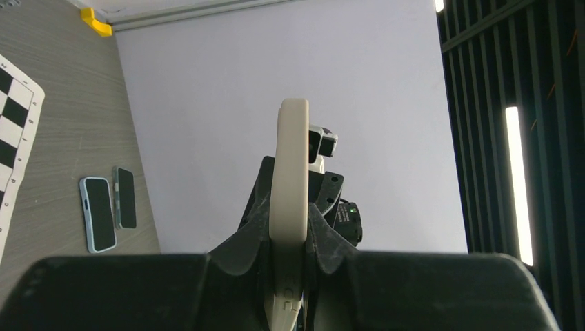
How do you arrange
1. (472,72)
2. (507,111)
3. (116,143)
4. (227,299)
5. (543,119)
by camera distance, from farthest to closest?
(472,72), (507,111), (543,119), (116,143), (227,299)

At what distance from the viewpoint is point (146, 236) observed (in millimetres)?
805

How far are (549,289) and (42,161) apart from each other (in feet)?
9.461

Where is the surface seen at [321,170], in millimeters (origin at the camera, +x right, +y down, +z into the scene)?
(37, 5, 376)

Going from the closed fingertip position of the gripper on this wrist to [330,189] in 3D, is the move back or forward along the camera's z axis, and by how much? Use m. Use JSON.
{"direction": "forward", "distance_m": 0.164}

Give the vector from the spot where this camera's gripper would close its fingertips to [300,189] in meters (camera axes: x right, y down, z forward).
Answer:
(0.006, -0.010, -0.047)

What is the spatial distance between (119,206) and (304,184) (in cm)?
71.2

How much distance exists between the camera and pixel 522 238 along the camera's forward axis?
2.251 m

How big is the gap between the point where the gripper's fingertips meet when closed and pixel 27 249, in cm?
51.0

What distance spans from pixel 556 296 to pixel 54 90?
9.369 feet

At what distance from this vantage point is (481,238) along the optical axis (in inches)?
107.94

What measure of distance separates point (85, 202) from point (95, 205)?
2.3 centimetres

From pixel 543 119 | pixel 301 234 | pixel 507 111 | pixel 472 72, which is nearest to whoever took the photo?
pixel 301 234

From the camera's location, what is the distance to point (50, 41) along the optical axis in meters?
0.574

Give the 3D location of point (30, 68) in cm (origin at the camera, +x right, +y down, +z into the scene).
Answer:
(-45.8, -17.1, 51.5)

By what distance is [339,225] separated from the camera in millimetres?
383

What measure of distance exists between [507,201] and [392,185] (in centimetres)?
203.8

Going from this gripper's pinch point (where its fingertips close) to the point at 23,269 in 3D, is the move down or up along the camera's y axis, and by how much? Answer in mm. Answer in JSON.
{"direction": "down", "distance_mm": 133}

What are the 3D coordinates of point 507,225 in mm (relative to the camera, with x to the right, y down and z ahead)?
(1750, 484, 2404)

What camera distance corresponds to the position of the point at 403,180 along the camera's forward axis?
0.908 metres

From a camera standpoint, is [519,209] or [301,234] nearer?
[301,234]

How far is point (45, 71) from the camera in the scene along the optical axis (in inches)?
21.57

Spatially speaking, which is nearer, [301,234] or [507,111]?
[301,234]

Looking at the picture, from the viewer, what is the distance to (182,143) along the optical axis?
87.9 cm

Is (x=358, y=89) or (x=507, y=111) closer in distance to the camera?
(x=358, y=89)

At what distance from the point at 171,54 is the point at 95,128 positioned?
1.057 ft

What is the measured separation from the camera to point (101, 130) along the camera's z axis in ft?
2.252
